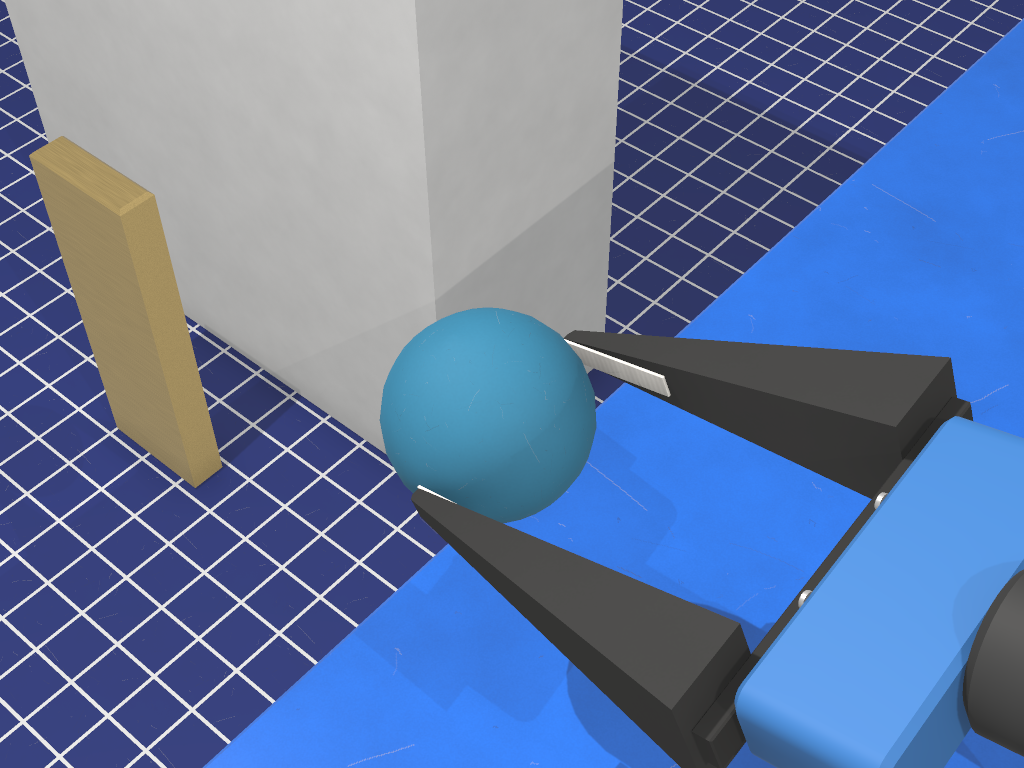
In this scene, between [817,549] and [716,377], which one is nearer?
[716,377]

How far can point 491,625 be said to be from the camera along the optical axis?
0.523m

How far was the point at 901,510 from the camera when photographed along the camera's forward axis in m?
0.347

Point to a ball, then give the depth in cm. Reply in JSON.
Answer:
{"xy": [489, 413], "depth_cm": 40.6}

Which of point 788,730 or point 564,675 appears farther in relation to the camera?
point 564,675

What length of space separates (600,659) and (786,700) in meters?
0.049

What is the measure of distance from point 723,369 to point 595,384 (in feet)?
3.975

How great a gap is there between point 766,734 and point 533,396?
126 millimetres

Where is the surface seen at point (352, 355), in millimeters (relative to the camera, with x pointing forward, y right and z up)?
(1462, -164, 29)

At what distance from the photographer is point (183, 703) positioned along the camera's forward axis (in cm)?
134.2

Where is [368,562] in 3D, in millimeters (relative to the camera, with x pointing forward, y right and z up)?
(1450, -146, -182)

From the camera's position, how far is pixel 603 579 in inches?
14.21

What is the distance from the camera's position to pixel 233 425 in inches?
62.13

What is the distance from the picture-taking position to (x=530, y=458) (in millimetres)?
411

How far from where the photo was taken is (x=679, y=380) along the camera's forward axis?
0.417 meters

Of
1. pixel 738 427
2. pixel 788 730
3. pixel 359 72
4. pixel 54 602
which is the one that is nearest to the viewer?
pixel 788 730

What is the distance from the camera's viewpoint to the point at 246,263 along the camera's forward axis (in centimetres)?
150.4

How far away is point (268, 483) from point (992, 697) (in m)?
1.268
